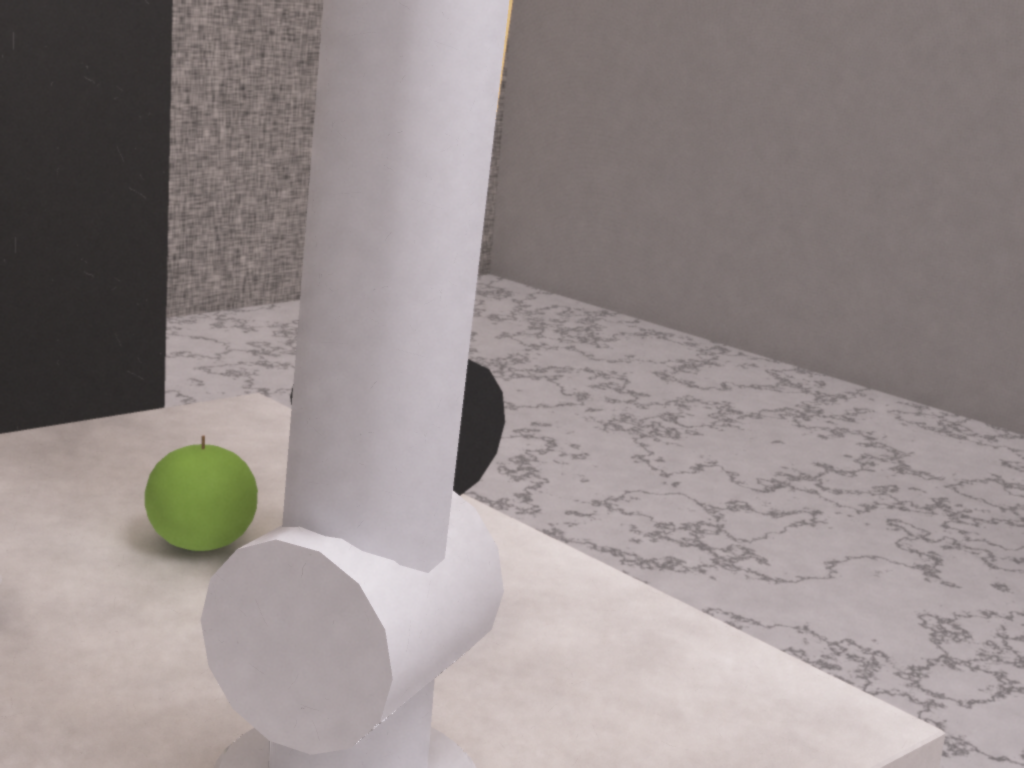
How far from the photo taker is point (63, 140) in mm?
1496

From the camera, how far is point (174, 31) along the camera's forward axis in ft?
14.143

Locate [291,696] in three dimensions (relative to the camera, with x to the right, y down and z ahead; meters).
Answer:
(-0.104, 0.148, 0.703)

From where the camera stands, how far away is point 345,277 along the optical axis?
658 mm

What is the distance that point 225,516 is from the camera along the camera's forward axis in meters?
1.078

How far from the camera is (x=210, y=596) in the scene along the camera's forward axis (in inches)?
28.01

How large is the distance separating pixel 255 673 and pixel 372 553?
0.275 ft

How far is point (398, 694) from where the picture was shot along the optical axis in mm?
691

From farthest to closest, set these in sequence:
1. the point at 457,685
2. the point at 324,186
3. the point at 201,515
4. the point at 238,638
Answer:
1. the point at 201,515
2. the point at 457,685
3. the point at 238,638
4. the point at 324,186

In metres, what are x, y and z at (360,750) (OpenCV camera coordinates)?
(-0.074, 0.179, 0.725)

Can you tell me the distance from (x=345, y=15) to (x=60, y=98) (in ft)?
3.086

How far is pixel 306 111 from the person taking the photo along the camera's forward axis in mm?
4728

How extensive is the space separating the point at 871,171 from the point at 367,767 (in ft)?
12.755

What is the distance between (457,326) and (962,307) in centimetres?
378.1

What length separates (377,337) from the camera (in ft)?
2.173

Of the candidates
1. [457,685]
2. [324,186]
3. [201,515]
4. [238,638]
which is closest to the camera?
[324,186]

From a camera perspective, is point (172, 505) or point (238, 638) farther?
point (172, 505)

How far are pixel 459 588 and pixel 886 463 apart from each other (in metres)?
3.226

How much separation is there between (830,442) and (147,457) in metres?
2.887

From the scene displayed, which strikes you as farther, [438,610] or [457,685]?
[457,685]

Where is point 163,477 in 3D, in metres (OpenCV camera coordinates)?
(-0.253, 0.068, 1.078)

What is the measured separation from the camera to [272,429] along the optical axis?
138.7cm

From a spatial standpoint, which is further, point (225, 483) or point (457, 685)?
point (225, 483)
